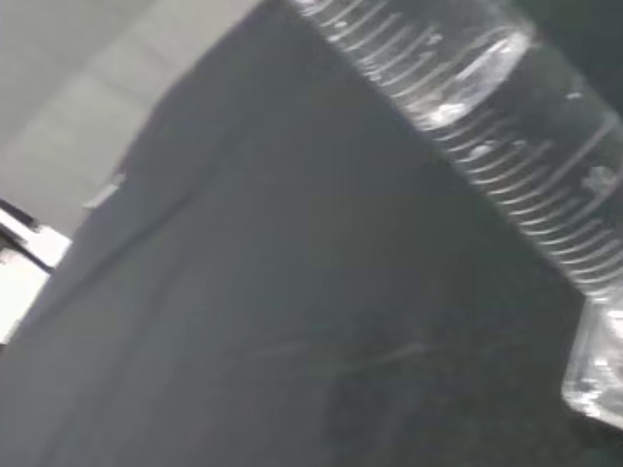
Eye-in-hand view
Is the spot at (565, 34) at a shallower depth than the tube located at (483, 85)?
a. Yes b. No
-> b.
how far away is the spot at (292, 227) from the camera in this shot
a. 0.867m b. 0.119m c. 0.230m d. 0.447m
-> d.
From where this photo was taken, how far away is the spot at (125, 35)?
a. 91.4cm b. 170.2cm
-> b.
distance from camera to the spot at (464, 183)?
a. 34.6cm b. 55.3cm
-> a.
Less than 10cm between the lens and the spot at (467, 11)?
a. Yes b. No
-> b.
